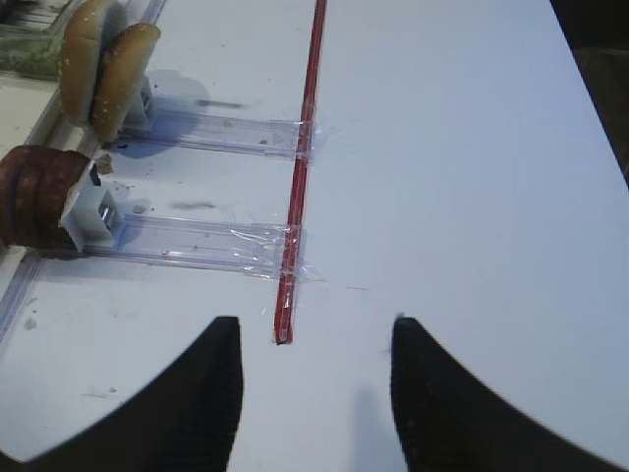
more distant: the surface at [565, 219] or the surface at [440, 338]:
The surface at [565, 219]
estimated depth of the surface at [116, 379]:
27 cm
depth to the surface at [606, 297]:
33 cm
